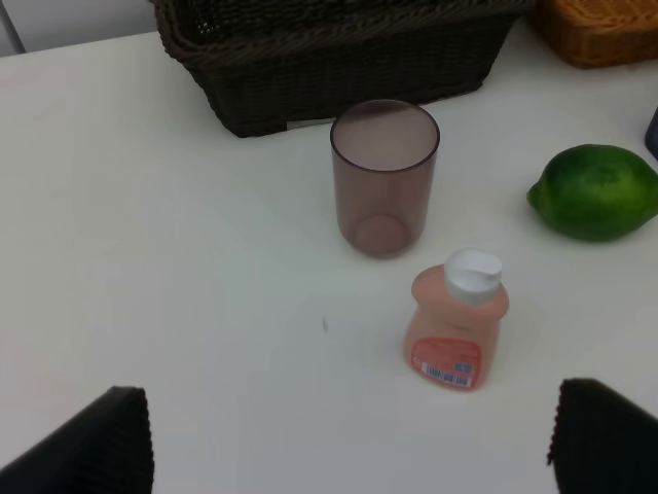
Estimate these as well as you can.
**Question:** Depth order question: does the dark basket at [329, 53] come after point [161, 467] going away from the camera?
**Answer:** yes

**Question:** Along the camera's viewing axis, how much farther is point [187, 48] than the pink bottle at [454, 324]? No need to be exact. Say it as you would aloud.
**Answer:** twelve centimetres

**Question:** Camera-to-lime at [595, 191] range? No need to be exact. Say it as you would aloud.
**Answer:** forty-two centimetres

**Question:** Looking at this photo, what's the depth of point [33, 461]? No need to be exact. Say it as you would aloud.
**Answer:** nine centimetres

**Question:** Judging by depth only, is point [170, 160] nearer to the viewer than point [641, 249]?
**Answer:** no

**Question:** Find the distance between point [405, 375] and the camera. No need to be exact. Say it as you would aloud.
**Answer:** forty centimetres

